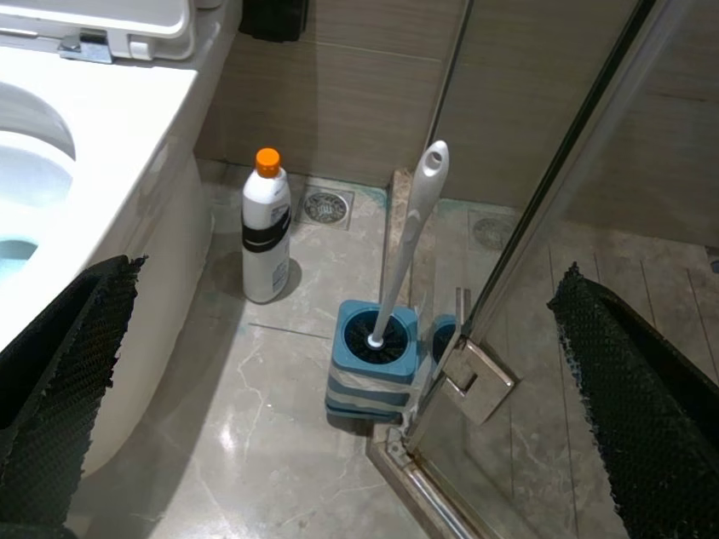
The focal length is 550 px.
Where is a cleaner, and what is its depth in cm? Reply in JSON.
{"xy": [266, 230], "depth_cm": 74.9}
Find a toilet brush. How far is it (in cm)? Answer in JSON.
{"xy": [410, 230], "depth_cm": 49.7}
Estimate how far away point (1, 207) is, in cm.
63.3
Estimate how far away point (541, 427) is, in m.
0.442
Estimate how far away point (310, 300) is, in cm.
88.0
